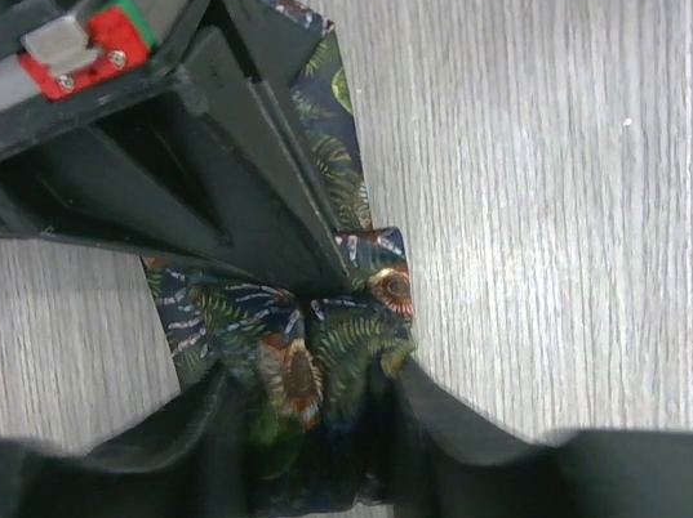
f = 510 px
Prompt: Looking at this frame, how far are the fingertips from the fabric at [302, 356]? Tell me briefly.
Response: About 2.6 centimetres from the fabric at [302, 356].

